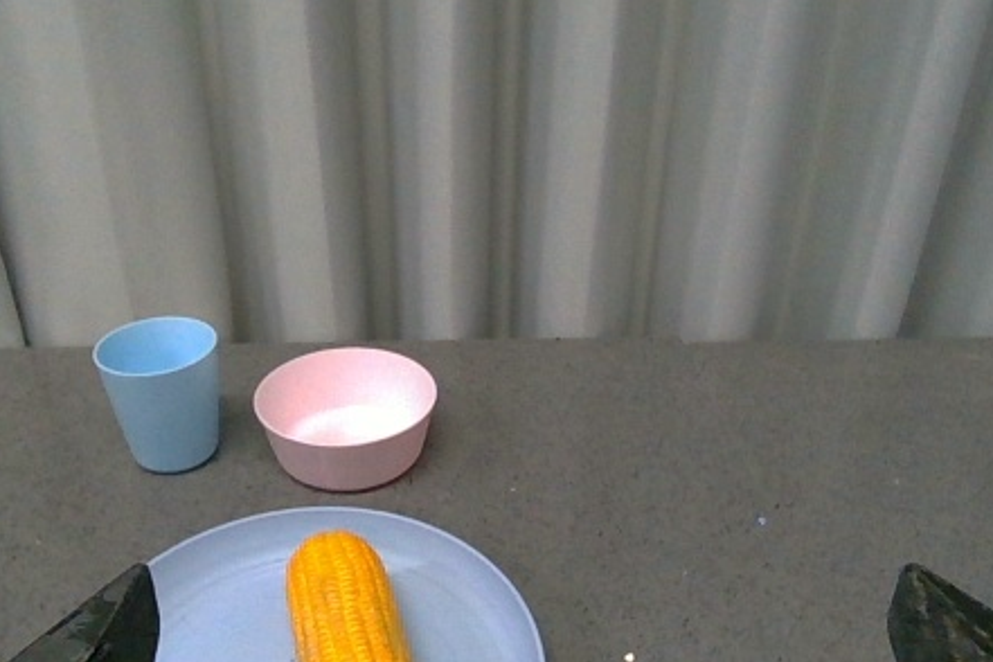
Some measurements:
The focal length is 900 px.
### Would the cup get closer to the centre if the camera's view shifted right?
No

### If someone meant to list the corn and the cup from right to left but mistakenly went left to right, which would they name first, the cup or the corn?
The cup

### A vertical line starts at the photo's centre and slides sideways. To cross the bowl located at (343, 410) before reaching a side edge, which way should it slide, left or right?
Left

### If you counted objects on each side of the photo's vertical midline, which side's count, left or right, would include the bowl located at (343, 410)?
Left

